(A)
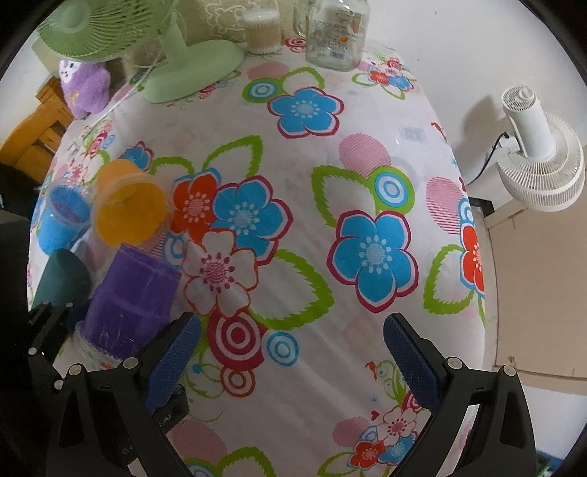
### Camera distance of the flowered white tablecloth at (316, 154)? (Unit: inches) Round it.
8

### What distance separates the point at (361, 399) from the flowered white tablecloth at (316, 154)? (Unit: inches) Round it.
9

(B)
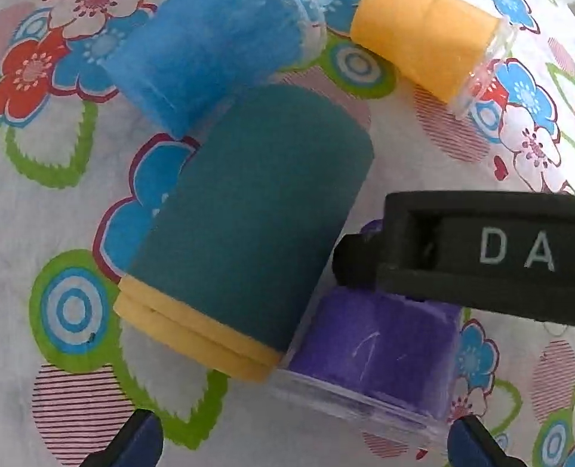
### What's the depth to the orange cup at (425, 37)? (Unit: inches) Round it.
7

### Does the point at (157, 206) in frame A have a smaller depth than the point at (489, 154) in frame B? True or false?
True

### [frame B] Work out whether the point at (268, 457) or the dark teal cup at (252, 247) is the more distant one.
point at (268, 457)

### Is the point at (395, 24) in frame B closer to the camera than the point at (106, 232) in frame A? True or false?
False

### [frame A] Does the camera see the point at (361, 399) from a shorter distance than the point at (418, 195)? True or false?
True

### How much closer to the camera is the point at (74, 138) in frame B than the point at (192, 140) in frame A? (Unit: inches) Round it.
2

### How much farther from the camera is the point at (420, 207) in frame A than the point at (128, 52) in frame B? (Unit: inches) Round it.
2

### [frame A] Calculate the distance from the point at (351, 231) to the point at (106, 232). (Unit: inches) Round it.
8

